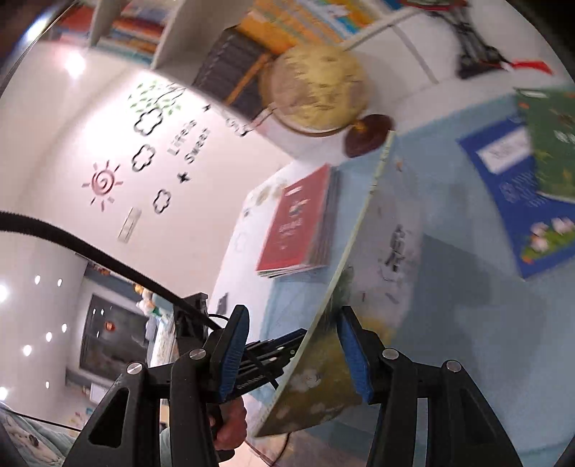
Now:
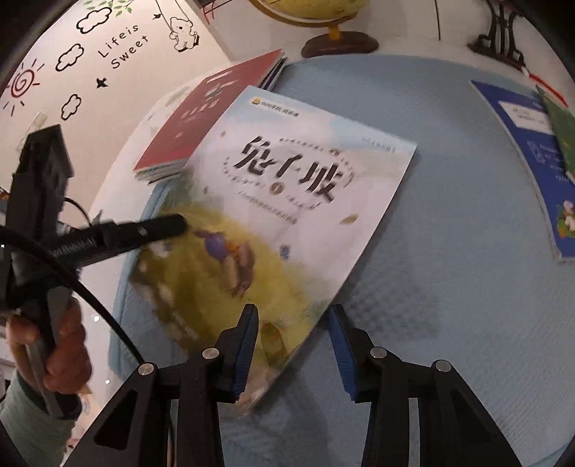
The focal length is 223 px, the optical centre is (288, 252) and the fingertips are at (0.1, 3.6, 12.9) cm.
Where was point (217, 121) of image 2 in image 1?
[309, 238]
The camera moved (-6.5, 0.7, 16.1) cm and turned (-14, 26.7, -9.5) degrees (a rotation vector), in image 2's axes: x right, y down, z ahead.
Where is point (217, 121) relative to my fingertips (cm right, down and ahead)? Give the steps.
In image 1: (309, 238)
Lens distortion: too large to triangulate
Depth ≈ 18.0 cm
Right of the camera ≈ -6.9 cm
Down from the camera ≈ -12.6 cm
Offset = (right, down, depth) − fingertips = (-6.9, -12.6, 18.0) − (0.1, 3.6, 12.9) = (-7.0, -16.2, 5.1) cm
Would the fingertips close on that exact spot? no
